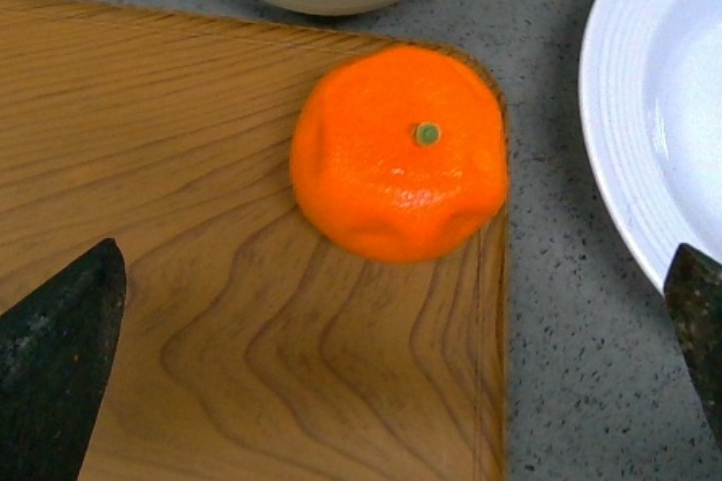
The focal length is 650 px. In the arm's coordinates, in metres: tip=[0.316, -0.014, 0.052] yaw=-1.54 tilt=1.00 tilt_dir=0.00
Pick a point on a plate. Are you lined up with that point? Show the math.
Plate: at (713, 67)
Going straight down, the gripper lands at: (326, 383)
Error right in the picture ≈ 0.168 m
Error up in the picture ≈ 0.135 m
Picture right, in the arm's axes = (cos(yaw), sin(yaw)) = (cos(-1.54), sin(-1.54)) = (0.031, -1.000)
Picture up, in the arm's axes = (-sin(yaw), cos(yaw)) = (1.000, 0.031)
Move = error right × picture right + error up × picture up = 0.168 × (0.031, -1.000) + 0.135 × (1.000, 0.031) = (0.140, -0.164) m
Goal = tip + move = (0.316, -0.014) + (0.140, -0.164) = (0.456, -0.178) m
Length of the move = √(0.140² + (-0.164)²) = 0.216 m
Lined up (within 0.02 m)? 0.216 ≥ 0.02, so no
